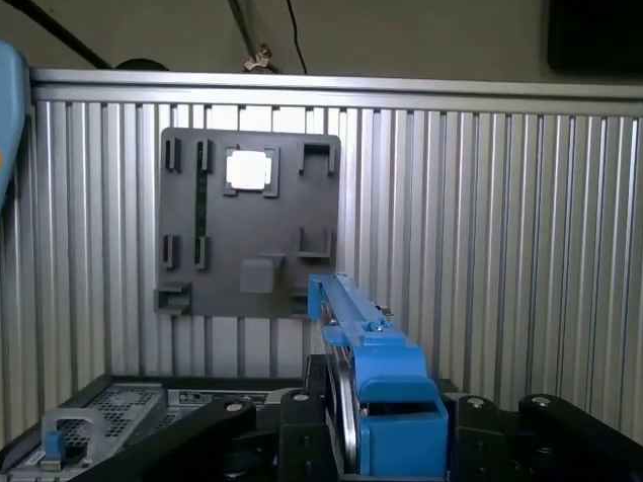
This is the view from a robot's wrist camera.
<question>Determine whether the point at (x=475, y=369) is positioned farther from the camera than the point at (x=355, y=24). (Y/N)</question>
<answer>N</answer>
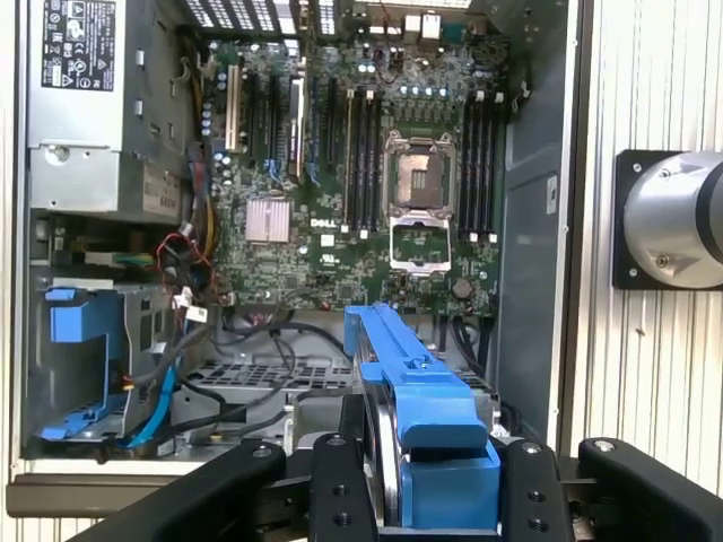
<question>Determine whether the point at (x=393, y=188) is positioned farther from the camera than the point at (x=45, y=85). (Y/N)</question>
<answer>Y</answer>
